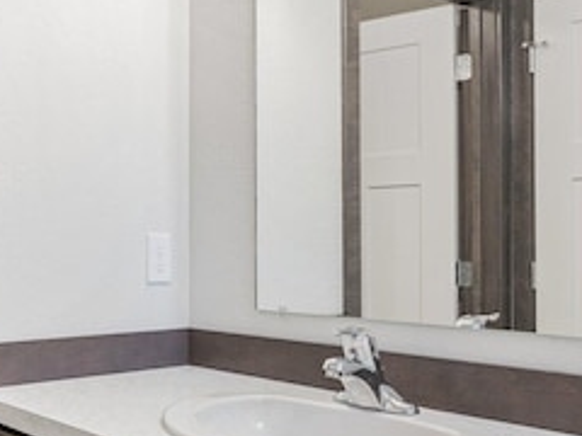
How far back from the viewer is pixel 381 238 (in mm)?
1553

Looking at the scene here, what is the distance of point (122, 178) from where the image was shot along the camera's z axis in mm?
1703

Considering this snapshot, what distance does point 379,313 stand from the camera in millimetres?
1523

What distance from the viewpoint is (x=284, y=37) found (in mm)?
1698

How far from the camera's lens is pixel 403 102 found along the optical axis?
5.06 ft

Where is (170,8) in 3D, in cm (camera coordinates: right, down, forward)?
(-29, -49, 183)

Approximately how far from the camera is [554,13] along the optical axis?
1.36m

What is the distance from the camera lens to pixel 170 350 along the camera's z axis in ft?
5.83

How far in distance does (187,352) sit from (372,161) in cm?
63

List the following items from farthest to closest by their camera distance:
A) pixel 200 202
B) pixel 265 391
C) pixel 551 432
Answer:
pixel 200 202, pixel 265 391, pixel 551 432

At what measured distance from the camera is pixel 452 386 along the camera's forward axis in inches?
55.0

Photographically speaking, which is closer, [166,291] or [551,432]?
[551,432]

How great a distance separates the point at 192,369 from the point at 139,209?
1.27ft

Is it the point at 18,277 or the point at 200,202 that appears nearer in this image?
the point at 18,277

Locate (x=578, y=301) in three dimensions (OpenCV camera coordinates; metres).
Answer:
(0.42, 0.13, 1.30)

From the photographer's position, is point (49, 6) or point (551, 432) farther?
point (49, 6)

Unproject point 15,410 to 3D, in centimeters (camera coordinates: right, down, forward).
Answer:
(-47, 33, 125)

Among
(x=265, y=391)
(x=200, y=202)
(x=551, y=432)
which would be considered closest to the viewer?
(x=551, y=432)

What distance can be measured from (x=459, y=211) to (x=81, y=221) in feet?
2.45

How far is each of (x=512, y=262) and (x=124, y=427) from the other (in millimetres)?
689

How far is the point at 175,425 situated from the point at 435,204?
65 centimetres

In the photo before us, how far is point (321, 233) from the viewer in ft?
5.37

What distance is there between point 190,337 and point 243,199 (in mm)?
355
